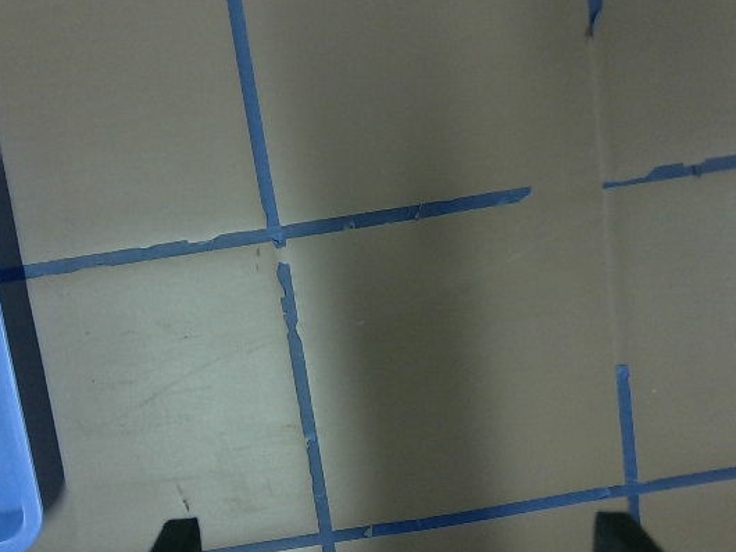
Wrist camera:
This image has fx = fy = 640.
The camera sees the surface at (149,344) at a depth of 46.2 cm.
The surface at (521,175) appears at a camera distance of 46.5 cm.
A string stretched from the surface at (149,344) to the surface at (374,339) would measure 16.4 cm.
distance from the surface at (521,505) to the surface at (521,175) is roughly 25.2 cm
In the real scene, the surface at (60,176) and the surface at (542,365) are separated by 37.2 cm, point to point.
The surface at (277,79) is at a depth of 44.5 cm.
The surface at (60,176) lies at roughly 44.3 cm from the camera.
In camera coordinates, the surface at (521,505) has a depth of 49.8 cm.
